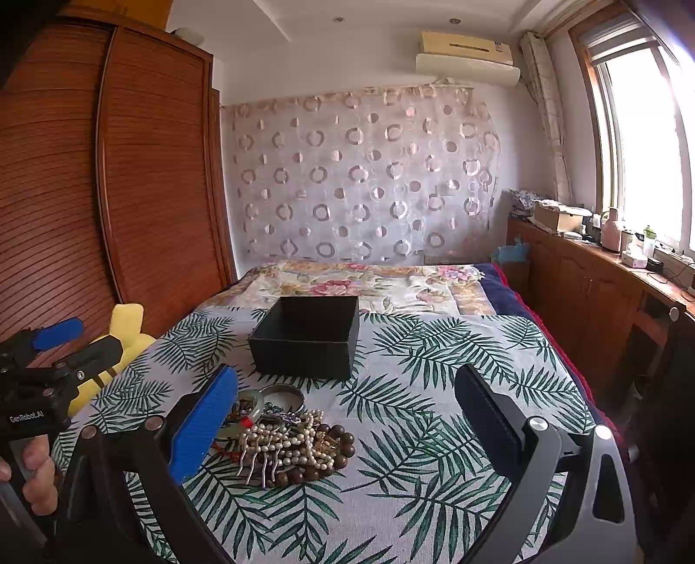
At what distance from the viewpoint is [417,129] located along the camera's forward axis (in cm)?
178.3

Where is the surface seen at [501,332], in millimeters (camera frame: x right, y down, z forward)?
(252, 65, 377)

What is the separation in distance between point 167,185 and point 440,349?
1230 mm

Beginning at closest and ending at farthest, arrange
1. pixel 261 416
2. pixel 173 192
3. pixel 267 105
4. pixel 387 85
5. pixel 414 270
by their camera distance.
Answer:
pixel 261 416, pixel 173 192, pixel 414 270, pixel 387 85, pixel 267 105

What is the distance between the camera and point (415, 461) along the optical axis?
0.671 feet

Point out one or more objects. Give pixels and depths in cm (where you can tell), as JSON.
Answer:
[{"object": "floral blanket", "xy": [369, 286], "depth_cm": 133.3}, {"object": "wardrobe", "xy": [109, 174]}, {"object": "black open box", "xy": [306, 336]}, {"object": "bed", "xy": [435, 347], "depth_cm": 36.7}, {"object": "leaf-print cloth", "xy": [435, 391], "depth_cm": 28.8}]

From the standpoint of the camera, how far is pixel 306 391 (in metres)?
0.31

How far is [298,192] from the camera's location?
83.81 inches

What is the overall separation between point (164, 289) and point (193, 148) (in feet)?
2.36

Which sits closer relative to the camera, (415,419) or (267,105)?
(415,419)

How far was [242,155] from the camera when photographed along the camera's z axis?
2036 millimetres

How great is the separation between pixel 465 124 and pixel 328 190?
4.232ft

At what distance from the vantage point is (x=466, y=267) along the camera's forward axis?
4.736 ft

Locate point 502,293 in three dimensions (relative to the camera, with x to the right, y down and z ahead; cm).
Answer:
(74.4, 0.5, 111.6)

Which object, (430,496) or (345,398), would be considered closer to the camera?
(430,496)

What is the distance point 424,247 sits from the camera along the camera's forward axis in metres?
2.17

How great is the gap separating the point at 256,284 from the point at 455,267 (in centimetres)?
111.6

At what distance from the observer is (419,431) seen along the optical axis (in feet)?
0.78
